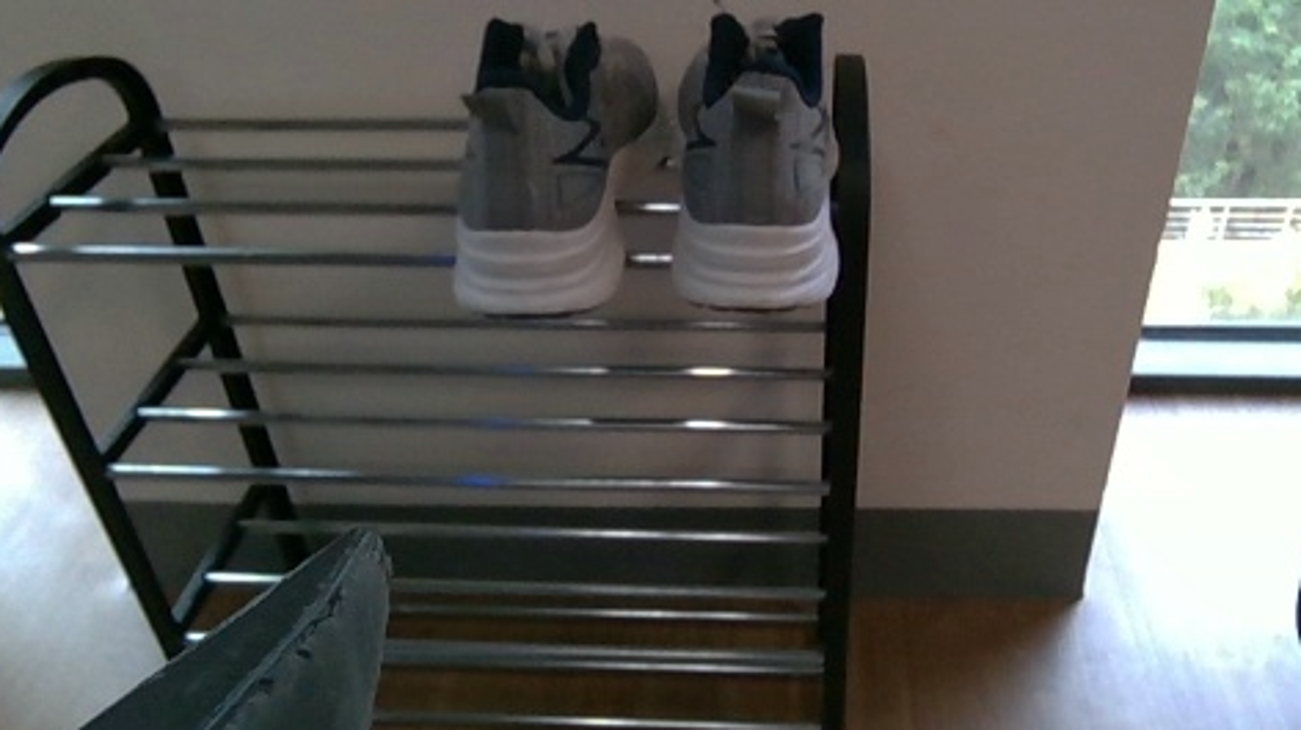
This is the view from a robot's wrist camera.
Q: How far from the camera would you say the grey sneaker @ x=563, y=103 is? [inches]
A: 21.0
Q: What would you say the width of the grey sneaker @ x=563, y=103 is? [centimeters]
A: 8.0
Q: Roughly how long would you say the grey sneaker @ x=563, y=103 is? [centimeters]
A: 14.2
